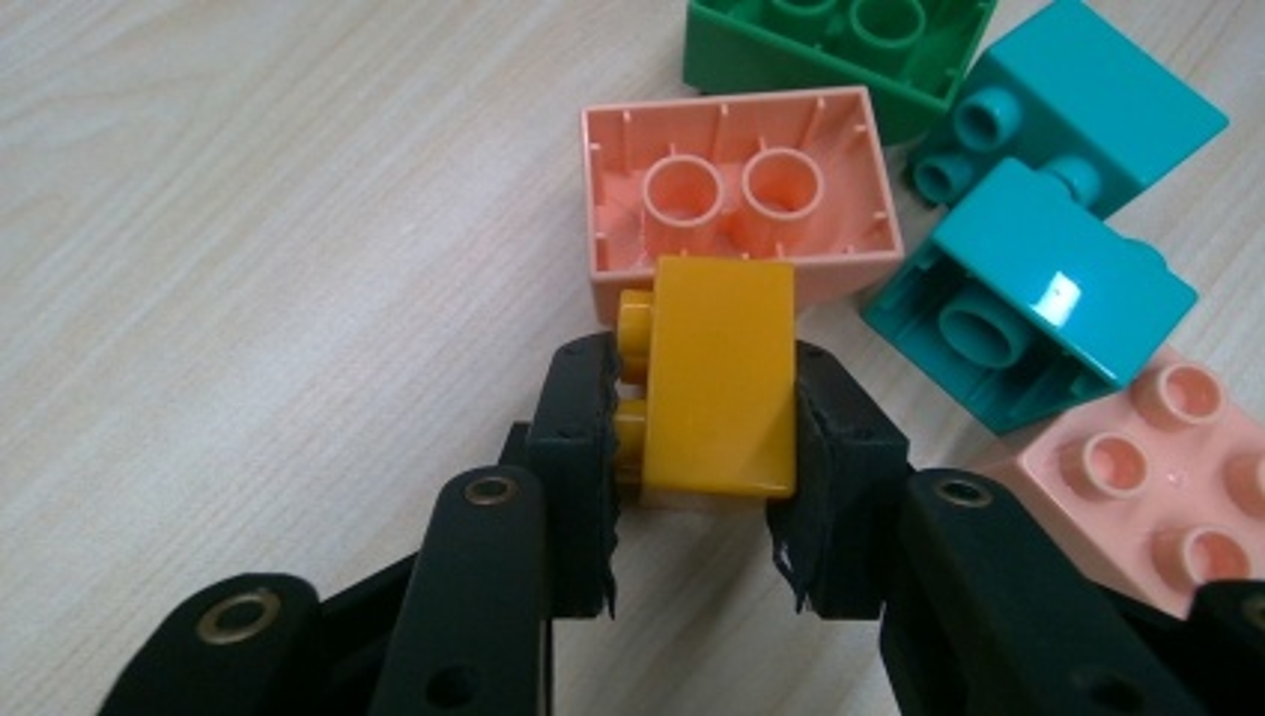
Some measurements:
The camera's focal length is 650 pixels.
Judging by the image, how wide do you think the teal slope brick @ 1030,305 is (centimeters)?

Maybe 3.1 cm.

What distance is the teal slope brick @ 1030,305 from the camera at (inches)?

Roughly 3.4 in.

